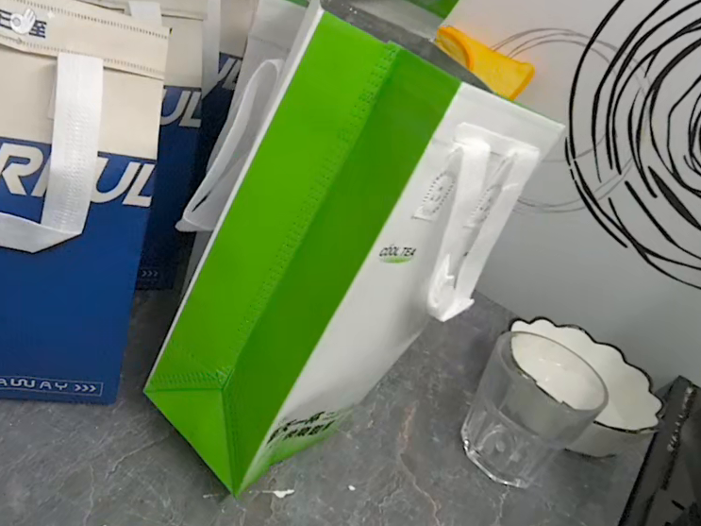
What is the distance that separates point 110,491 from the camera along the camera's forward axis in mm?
395

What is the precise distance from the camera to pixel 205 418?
16.38 inches

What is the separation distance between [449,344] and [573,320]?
0.671 feet

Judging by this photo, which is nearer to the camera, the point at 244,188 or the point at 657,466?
the point at 244,188

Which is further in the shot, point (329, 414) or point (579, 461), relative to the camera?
point (579, 461)

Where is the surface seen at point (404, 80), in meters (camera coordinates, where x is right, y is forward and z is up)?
(0.022, 0.318, 0.082)

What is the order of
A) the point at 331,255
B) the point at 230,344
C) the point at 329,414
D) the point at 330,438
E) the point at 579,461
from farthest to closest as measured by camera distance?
1. the point at 579,461
2. the point at 330,438
3. the point at 329,414
4. the point at 230,344
5. the point at 331,255

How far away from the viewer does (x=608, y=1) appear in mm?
715

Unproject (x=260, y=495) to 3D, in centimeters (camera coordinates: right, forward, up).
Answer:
(-6.7, 44.2, -15.2)

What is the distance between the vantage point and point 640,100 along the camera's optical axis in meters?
0.72

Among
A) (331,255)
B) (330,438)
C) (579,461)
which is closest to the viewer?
(331,255)

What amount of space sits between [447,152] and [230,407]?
0.658 ft

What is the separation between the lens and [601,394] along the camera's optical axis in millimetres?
527

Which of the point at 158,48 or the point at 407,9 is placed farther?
the point at 407,9

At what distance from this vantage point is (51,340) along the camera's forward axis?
0.39 meters

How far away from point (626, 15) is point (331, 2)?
1.524 ft

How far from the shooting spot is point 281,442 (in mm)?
424

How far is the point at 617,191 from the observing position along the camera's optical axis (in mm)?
757

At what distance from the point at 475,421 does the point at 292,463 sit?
0.536 feet

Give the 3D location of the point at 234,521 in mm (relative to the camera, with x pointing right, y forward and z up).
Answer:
(-80, 417, -161)

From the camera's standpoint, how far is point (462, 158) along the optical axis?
0.33m

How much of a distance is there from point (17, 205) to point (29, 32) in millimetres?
95

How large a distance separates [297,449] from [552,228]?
45.2cm
